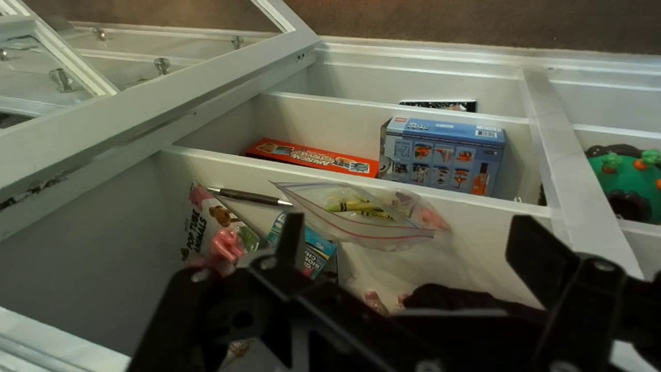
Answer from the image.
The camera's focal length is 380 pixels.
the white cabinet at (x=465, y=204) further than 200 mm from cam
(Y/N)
Y
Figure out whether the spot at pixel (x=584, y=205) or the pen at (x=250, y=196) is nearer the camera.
the spot at pixel (x=584, y=205)
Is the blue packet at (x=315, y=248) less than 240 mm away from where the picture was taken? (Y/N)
N
